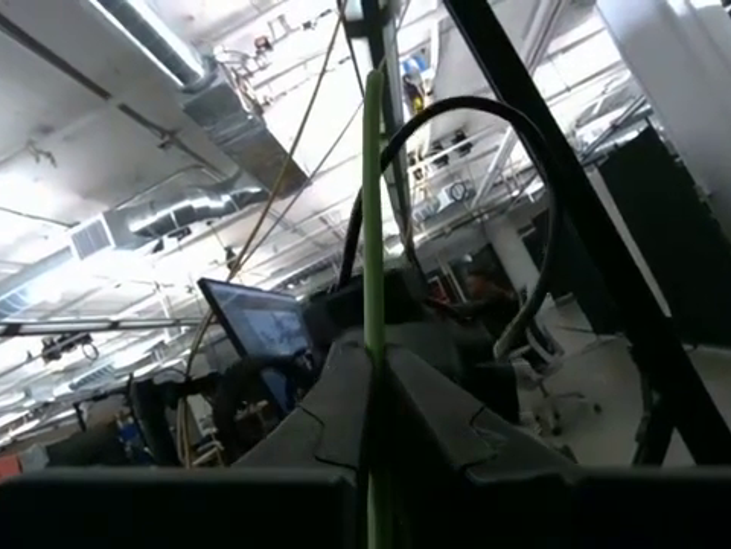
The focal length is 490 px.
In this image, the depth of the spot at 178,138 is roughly 3.51 metres.
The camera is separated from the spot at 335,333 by 0.22 metres.
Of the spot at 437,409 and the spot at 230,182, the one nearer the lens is the spot at 437,409.
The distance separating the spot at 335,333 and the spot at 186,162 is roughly 3.98 metres.
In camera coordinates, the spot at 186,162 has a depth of 3.83 metres.
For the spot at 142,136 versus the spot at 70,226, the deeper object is the spot at 70,226.
